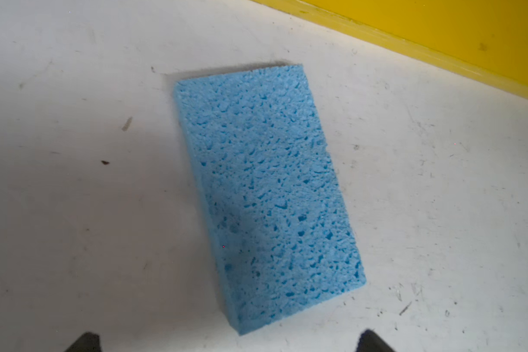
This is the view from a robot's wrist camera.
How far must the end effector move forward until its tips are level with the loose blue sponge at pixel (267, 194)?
~7.0 centimeters

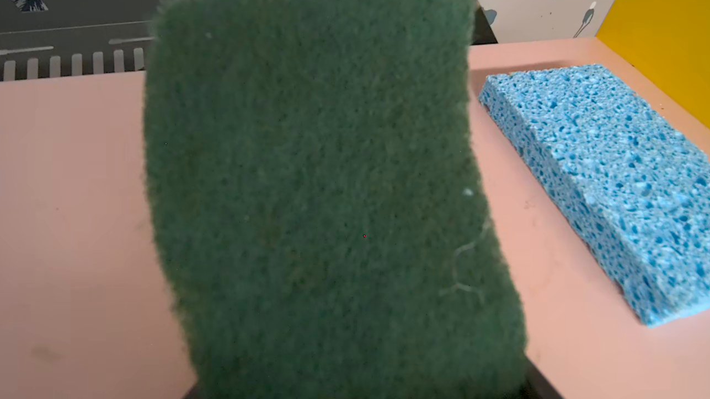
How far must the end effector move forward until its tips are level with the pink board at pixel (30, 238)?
~3.7 centimeters

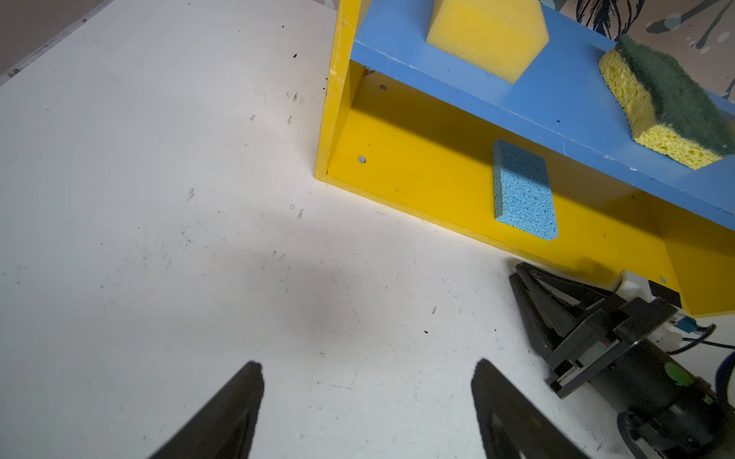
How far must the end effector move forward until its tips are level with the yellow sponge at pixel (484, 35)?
~13.9 centimeters

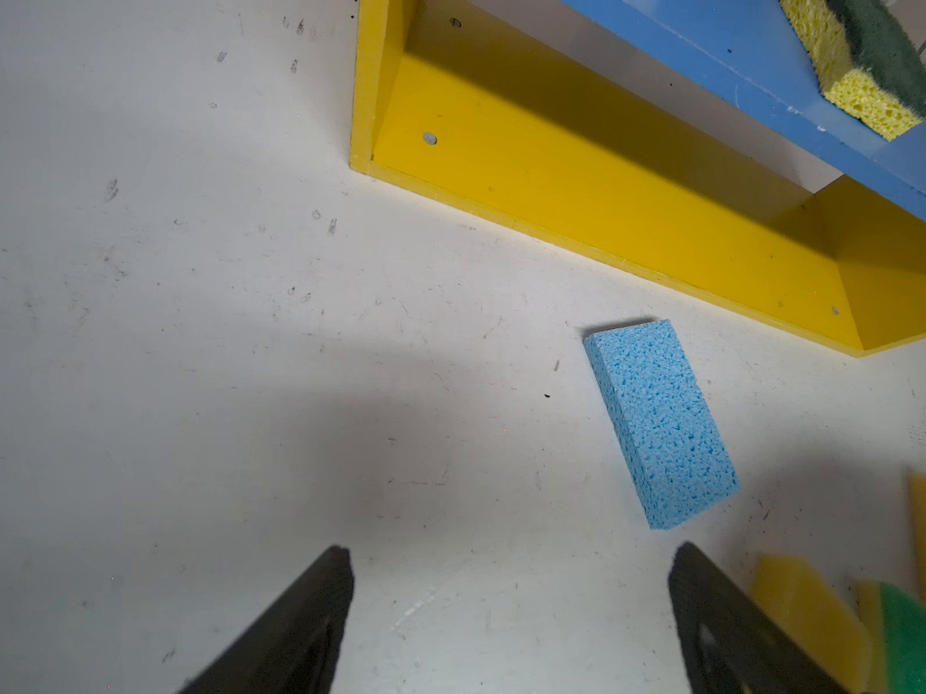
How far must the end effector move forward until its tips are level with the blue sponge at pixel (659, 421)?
~14.3 centimeters

